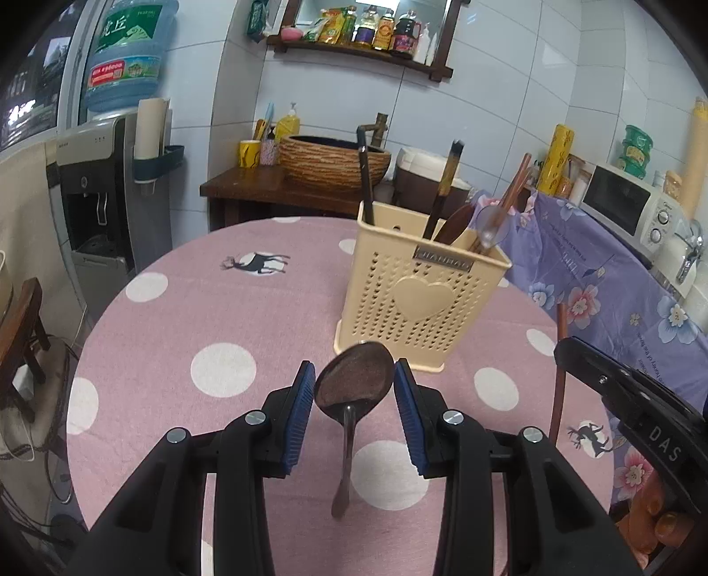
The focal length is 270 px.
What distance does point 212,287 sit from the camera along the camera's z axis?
0.342 meters

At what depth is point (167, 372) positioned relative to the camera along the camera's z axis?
223mm

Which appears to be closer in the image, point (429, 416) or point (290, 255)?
point (429, 416)

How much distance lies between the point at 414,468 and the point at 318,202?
70.4cm

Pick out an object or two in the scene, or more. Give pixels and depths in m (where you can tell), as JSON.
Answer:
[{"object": "woven basin", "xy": [332, 159], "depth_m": 0.703}, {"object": "water dispenser", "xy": [105, 186]}, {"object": "pink dotted table", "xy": [177, 319], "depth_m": 0.281}, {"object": "metal spoon", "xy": [354, 386], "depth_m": 0.116}, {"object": "purple floral cloth", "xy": [619, 283]}, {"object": "cream utensil holder", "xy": [415, 301], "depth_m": 0.243}]

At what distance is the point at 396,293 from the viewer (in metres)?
0.239

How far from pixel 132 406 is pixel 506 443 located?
0.950 feet

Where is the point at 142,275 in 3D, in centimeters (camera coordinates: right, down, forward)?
(-32.5, -3.4, 32.3)

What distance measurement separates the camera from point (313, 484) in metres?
0.180

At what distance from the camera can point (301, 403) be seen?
0.094 m

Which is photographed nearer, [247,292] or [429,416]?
[429,416]

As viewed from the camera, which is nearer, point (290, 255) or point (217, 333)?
point (217, 333)

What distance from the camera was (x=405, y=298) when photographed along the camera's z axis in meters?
0.242

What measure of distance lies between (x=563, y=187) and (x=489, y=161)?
38.6cm

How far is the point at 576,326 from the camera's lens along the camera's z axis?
65.1 centimetres

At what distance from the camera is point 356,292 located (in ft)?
0.804

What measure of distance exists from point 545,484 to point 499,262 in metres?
0.200

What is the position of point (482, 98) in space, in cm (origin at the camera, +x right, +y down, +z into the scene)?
(57.9, -90.3, 88.5)
